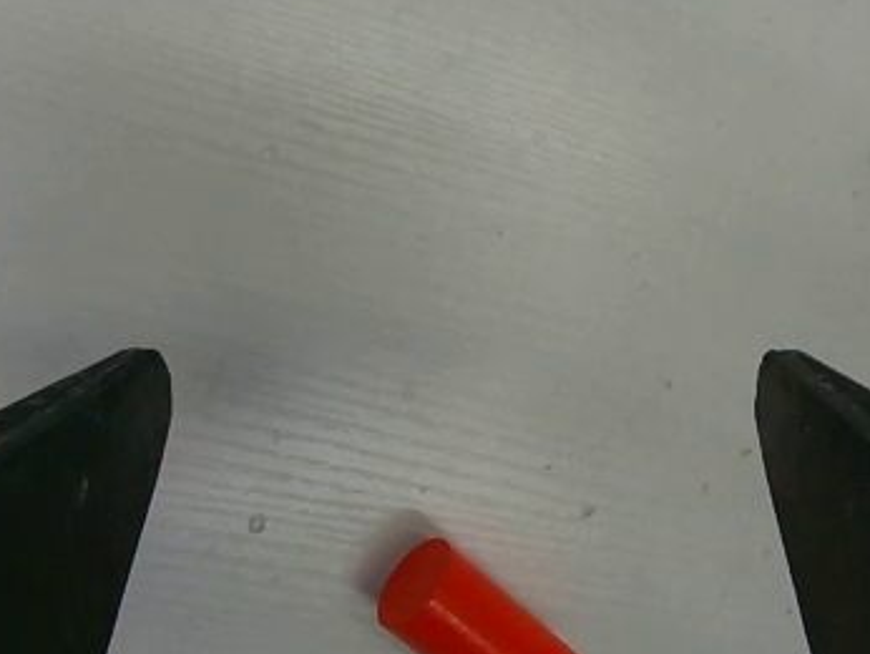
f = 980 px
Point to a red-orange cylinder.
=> (481,637)
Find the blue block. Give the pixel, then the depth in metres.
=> I don't see the blue block anywhere in the frame.
